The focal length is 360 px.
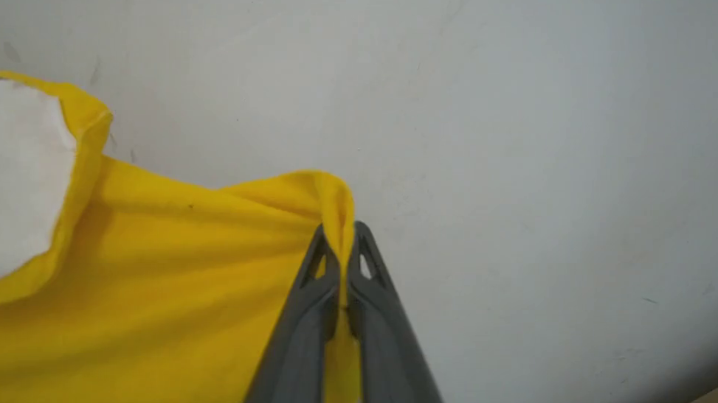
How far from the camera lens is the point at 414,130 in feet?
1.004

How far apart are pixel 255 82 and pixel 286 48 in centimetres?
3.6

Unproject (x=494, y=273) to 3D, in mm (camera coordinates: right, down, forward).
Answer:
(152, 81, 422)

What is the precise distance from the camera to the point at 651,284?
45.2cm

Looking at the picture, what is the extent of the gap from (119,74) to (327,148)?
0.559ft

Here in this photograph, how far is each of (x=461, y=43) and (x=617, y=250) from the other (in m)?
0.307

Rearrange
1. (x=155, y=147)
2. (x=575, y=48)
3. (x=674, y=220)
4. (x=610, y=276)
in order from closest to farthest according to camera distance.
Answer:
(x=575, y=48) < (x=155, y=147) < (x=674, y=220) < (x=610, y=276)

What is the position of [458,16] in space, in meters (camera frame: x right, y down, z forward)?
(0.070, -0.131, 0.254)

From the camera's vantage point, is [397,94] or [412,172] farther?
[412,172]

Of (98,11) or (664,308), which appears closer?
(98,11)

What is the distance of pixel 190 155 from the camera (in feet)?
1.014

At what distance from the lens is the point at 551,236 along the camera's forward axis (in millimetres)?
392

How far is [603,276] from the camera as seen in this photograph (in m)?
0.437

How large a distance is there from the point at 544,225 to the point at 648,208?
0.107 meters

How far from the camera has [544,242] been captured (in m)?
0.397

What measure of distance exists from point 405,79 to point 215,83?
14.7cm

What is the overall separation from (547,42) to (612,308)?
37.7 cm

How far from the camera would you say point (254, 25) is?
250mm

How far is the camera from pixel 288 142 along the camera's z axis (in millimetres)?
308

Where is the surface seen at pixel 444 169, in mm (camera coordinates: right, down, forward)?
(77, -30, 332)

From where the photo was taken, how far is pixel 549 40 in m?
0.269

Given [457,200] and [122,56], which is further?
[457,200]

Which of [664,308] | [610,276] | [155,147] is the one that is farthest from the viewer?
[664,308]
